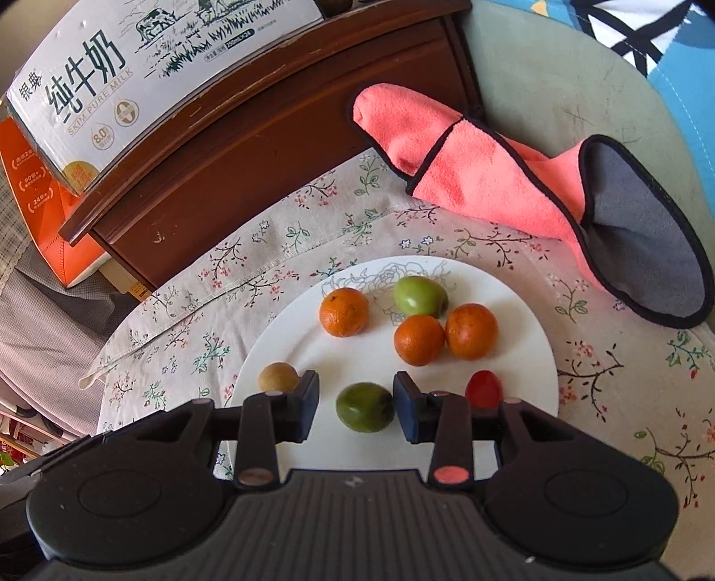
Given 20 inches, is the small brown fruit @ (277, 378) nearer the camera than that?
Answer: Yes
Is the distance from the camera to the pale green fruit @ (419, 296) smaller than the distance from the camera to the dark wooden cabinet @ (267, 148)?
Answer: Yes
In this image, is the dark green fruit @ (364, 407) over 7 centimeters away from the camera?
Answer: Yes
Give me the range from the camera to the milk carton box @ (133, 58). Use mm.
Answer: ~215 millimeters
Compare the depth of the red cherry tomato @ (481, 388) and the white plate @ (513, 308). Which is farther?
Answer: The white plate
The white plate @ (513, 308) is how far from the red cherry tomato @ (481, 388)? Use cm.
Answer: ~5.8 centimeters
